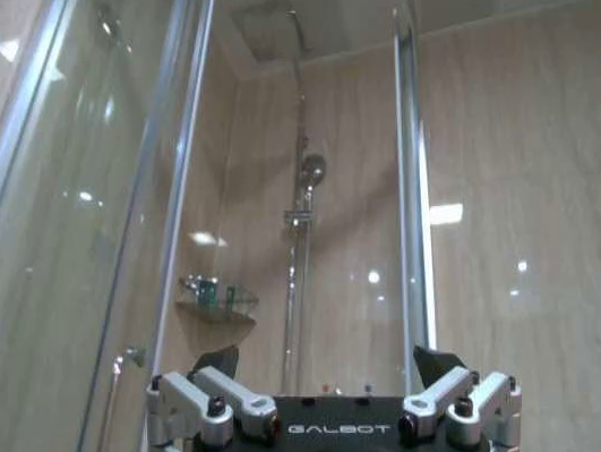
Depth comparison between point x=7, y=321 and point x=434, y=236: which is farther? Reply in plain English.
Point x=434, y=236 is the more distant one.

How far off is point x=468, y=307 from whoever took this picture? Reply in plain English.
The depth is 1.185m.

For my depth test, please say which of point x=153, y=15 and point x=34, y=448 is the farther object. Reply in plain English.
Point x=153, y=15 sits farther back.

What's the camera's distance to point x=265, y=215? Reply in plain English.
1.512m or so.

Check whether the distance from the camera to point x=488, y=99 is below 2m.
Yes.

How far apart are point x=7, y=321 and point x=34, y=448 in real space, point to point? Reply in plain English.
Somewhere around 0.215m.

